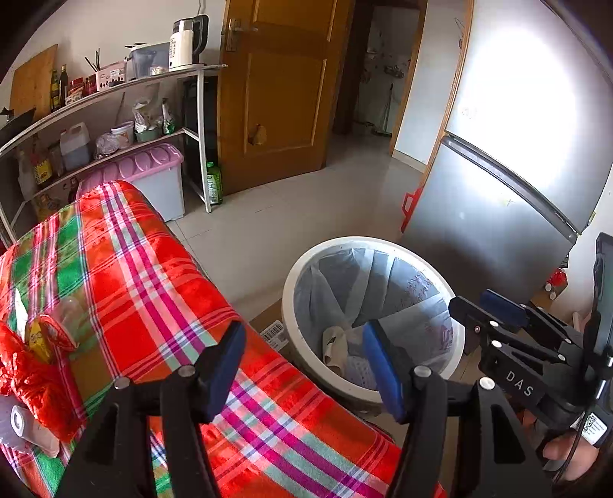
Q1. Work out how far the red plaid-covered tabletop at (x=153, y=276) is from the camera's viewpoint. Report lengths in metres. Just the number.
A1. 0.196

Q2. What is the direct line distance between the red plaid-covered tabletop at (x=153, y=276) and the spot at (x=382, y=359) (metres)? Just the number.
A2. 0.211

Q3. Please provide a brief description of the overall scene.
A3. The photograph shows a domestic room with a cloth-covered table on the left, a lined waste bin on the floor and a large refrigerator on the right. Metal shelving holding various household items stands in the background near an open door. Black gripper parts are visible in the foreground.

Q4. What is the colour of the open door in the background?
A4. The open door is brown.

Q5. What is the depth value of the spot at (x=377, y=77) (metres)? Just the number.
A5. 2.375

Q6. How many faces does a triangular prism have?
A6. Five faces

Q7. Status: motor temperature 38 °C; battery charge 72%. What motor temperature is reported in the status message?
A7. 38 °C

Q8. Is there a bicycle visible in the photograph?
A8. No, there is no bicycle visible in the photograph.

Q9. Where along the depth axis is the spot at (x=126, y=253), counting from the camera (metres)? Just the number.
A9. 0.210

